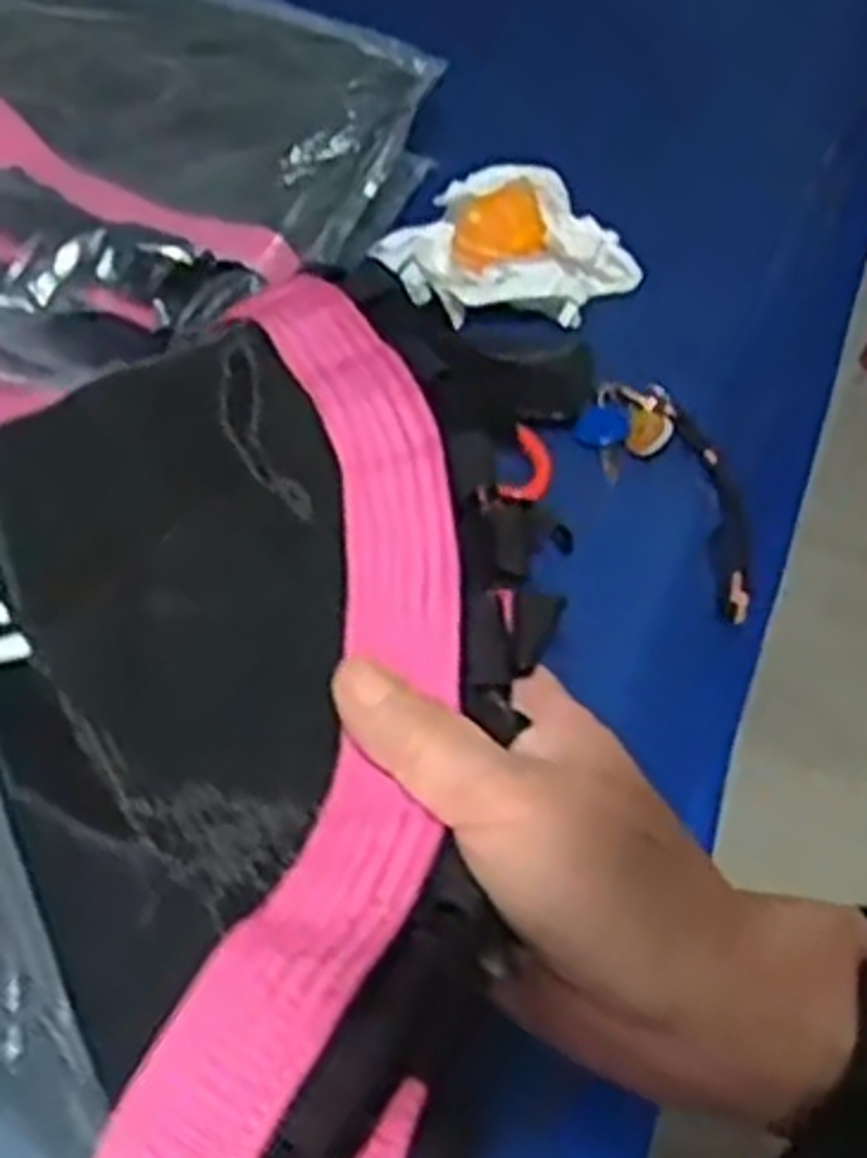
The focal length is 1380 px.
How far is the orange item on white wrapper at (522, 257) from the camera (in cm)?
87.2
